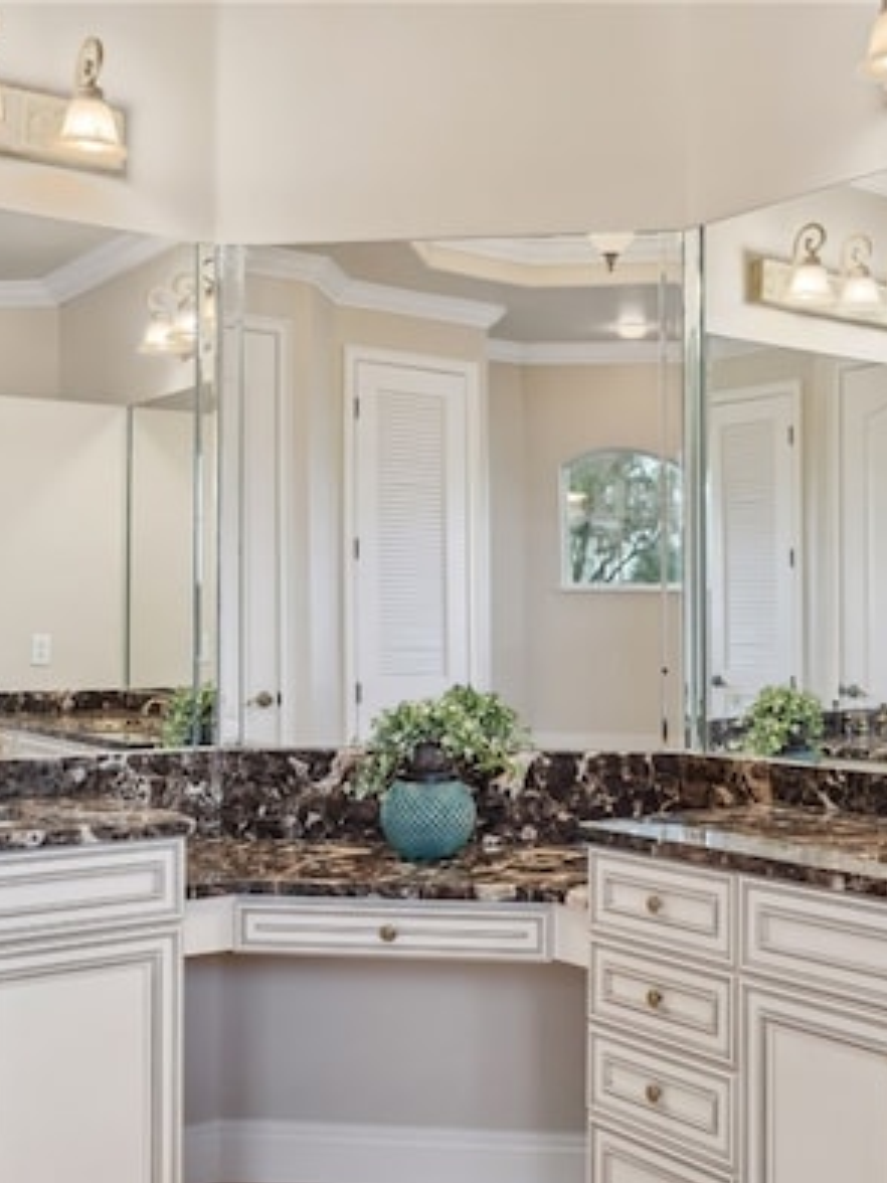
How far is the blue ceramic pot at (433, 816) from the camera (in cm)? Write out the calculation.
Edge pixels: (379, 820), (476, 820)
Actual span ≈ 20.9 cm
Span in the image = 476 − 379 = 97 px
Focal length ≈ 1400 px
Depth = focal length × actual span ÷ span in the image = 1400 × 20.9 ÷ 97 = 301.6 cm
